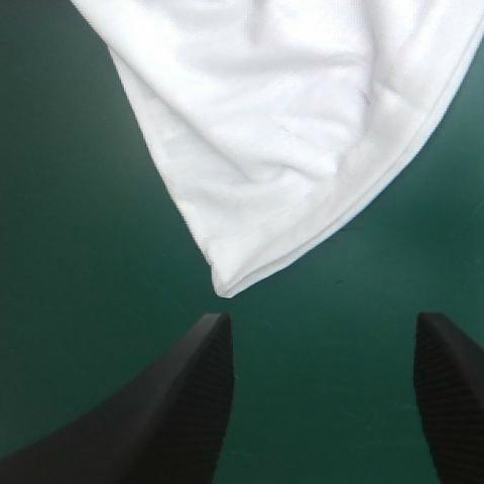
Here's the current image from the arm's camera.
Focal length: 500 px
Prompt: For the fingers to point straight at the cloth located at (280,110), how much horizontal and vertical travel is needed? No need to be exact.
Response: 2 centimeters to the left and 4 centimeters up, roughly.

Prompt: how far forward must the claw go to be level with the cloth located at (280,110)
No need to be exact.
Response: The cloth located at (280,110): 13 centimeters.

